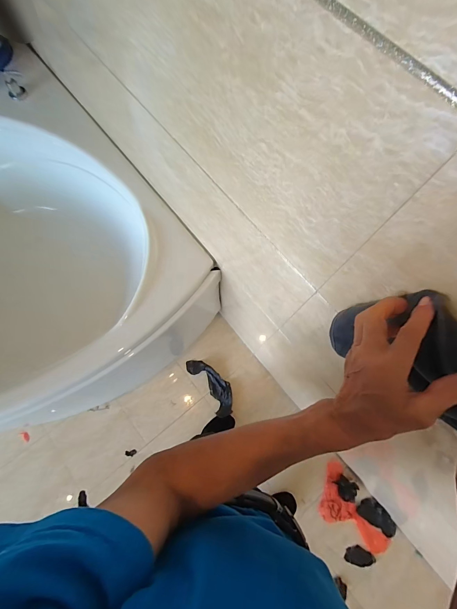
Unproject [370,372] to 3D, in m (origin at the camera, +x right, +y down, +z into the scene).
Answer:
(0.136, 0.065, 0.266)

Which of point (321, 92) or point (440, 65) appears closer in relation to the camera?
point (440, 65)

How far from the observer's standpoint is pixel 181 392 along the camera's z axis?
3.973 feet

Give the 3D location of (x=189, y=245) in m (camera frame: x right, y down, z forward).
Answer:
(-0.119, -0.178, 0.842)

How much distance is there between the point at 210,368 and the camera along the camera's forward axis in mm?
1229

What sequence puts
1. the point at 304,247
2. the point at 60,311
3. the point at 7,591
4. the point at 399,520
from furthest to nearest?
the point at 60,311 → the point at 399,520 → the point at 304,247 → the point at 7,591

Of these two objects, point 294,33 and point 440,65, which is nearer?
point 440,65

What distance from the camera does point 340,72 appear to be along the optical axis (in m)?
0.210

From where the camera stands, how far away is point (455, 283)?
24.4cm

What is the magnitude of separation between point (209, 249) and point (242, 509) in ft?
2.003

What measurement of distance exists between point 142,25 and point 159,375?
1.117m

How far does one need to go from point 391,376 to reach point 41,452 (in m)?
1.286

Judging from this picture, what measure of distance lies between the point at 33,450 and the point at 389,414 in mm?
1271

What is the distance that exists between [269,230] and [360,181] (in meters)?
0.200

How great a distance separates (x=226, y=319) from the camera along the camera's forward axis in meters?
1.265

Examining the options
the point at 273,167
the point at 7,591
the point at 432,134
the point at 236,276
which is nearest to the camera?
the point at 7,591

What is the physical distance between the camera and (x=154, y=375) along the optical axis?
1.221 metres

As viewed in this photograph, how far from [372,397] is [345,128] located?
0.796 ft

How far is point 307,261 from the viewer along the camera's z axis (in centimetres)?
41.1

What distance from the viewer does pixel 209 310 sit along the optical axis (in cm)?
123.8

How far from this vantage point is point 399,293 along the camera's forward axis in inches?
12.10

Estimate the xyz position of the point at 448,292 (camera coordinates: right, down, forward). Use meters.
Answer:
(0.202, -0.011, 0.255)

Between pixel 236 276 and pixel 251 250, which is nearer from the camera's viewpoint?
pixel 251 250
